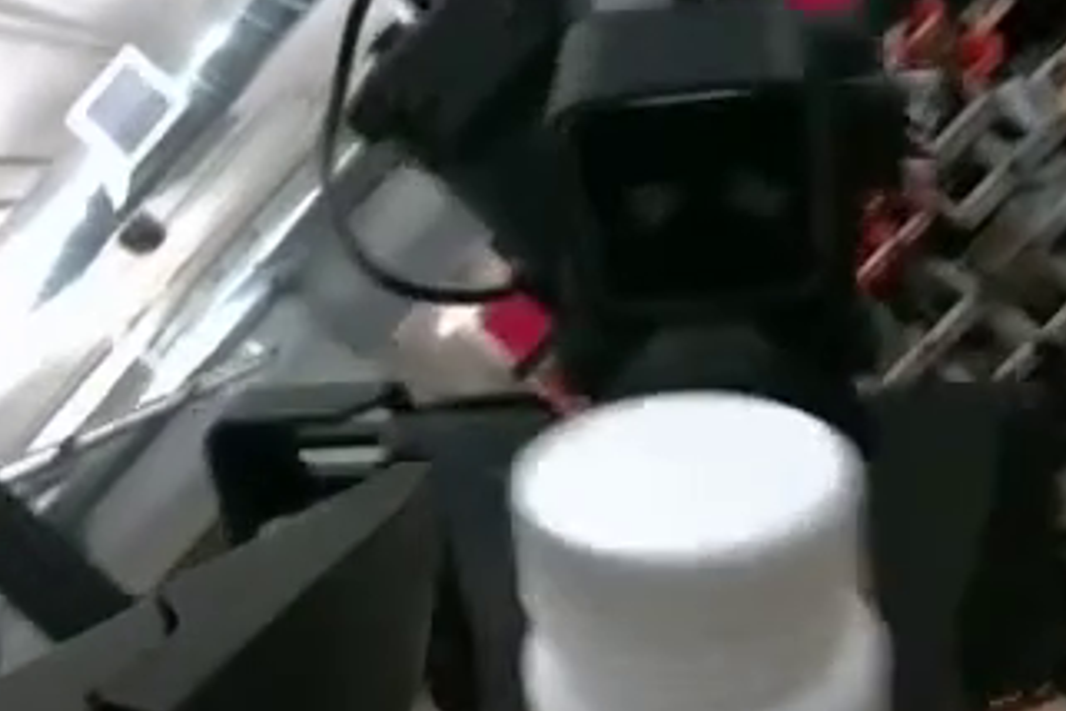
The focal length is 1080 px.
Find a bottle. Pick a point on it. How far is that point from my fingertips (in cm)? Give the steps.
Where the fingertips would meet: at (753, 503), depth: about 10.9 cm
Bottle: at (705, 642), depth: about 10.3 cm
Forward = object depth - fingertip depth = 10.3 - 10.9 = -0.6 cm
Right of the fingertips: about -0.5 cm
Down from the fingertips: about 1.2 cm
Distance = sqrt(forward^2 + right^2 + down^2) = sqrt((-0.6)^2 + (-0.5)^2 + 1.2^2) = 1.4 cm
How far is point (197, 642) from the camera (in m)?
0.067
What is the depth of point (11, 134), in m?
3.611
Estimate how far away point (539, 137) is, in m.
0.257
